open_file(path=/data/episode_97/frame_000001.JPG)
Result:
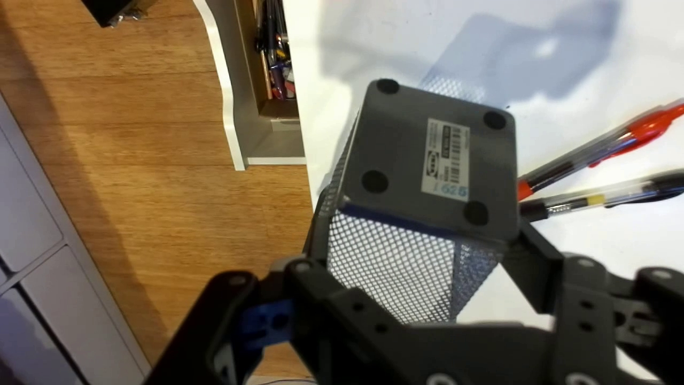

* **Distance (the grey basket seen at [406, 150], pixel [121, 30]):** 116.4 cm.
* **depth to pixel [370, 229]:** 14.2 cm.
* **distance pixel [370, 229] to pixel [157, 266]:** 156.6 cm.
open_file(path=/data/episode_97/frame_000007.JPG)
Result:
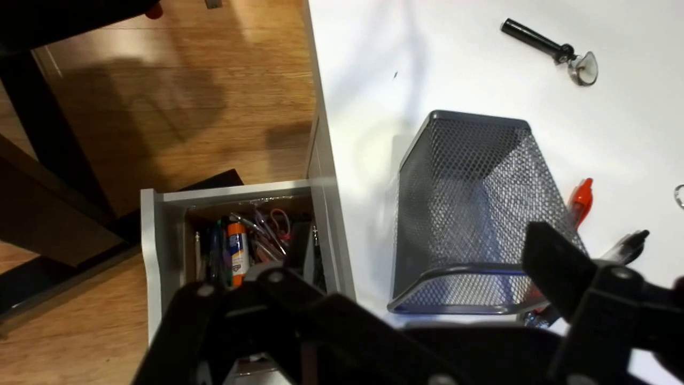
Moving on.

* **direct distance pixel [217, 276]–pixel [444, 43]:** 44.1 cm.
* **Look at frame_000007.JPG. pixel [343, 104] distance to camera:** 32.2 cm.
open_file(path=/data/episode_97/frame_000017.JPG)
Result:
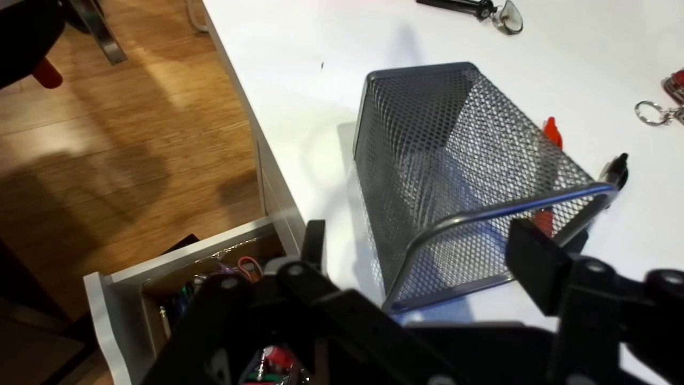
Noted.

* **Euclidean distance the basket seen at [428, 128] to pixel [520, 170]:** 5.5 cm.
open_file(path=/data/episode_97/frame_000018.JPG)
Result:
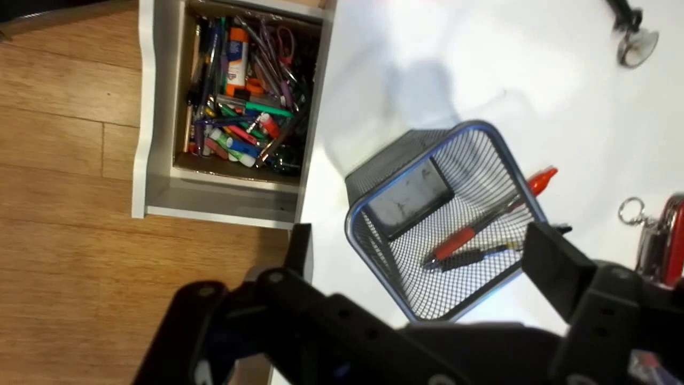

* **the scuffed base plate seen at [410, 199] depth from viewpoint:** 34.1 cm.
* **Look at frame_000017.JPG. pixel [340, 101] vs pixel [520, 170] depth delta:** 10.6 cm.
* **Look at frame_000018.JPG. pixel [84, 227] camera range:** 102.7 cm.
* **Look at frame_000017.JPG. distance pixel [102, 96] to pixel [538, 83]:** 124.3 cm.
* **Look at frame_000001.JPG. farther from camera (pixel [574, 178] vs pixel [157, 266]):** Pixel [157, 266].
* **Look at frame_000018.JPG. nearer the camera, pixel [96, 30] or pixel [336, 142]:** Pixel [336, 142].
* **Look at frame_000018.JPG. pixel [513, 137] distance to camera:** 33.8 cm.
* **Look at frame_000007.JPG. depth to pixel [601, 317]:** 8.9 cm.
